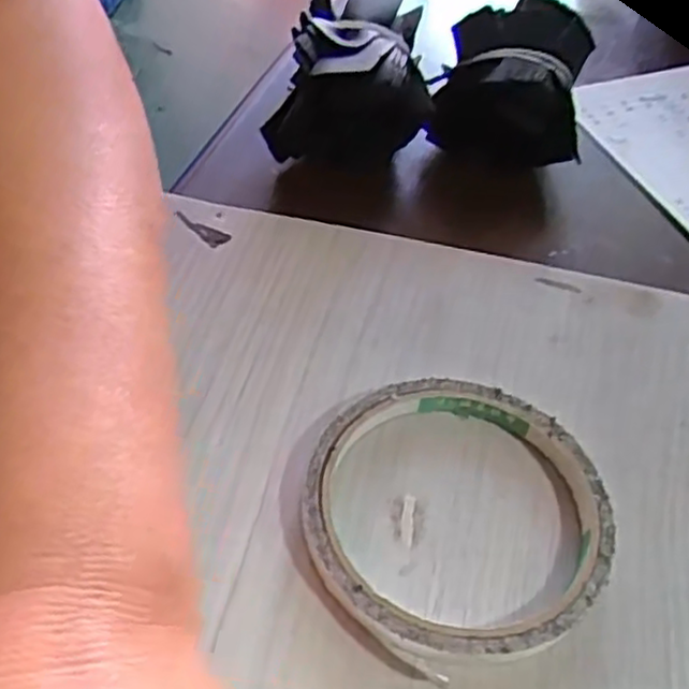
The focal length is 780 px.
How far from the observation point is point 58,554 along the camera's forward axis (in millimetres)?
165

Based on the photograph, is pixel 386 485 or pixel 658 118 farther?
pixel 658 118

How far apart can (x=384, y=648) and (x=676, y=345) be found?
156 millimetres

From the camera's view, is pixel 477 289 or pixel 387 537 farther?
pixel 477 289

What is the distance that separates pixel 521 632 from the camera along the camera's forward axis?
20.7cm

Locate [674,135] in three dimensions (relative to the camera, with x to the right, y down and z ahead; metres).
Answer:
(0.161, -0.102, 0.383)

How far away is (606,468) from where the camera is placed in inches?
9.80

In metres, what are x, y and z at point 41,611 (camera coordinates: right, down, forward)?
(-0.061, 0.054, 0.158)

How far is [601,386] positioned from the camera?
0.898 ft

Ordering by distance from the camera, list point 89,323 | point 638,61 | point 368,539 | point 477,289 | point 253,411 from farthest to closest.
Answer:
point 638,61
point 477,289
point 253,411
point 368,539
point 89,323

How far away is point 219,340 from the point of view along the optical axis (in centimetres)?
27.0

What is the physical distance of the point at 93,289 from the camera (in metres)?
0.206

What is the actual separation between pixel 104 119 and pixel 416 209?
163 mm

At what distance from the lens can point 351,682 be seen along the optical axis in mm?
203

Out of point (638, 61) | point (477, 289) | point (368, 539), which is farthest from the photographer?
point (638, 61)

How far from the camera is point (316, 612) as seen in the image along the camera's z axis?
0.707 feet

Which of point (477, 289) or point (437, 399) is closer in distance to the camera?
point (437, 399)

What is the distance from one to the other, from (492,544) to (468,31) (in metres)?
0.260

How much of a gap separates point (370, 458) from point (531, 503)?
0.051m

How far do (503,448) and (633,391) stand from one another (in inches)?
2.12

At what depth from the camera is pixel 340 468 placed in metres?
0.237

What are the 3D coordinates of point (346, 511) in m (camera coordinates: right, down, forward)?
(0.000, 0.049, 0.231)

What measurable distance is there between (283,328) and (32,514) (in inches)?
4.82
